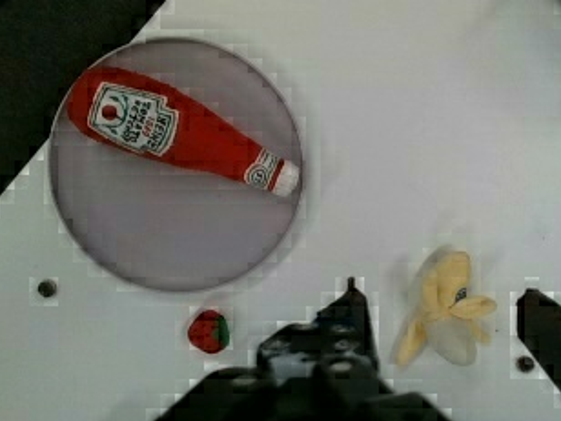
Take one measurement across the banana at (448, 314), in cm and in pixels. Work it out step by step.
Actual size ≈ 6.7 cm
Opposite edges: (419, 304), (480, 326)
Size in pixels = √((480 - 419)² + (326 - 304)²) = 65 px
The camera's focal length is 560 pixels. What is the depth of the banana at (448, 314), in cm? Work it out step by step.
Depth = focal length × actual size / size in pixels = 560 × 6.7 / 65 = 57.7 cm
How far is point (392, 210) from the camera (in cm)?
56.5
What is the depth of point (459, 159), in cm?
56.8
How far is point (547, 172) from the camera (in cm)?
57.3
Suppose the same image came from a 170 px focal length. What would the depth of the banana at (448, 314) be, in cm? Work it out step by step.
Depth = focal length × actual size / size in pixels = 170 × 6.7 / 65 = 17.5 cm
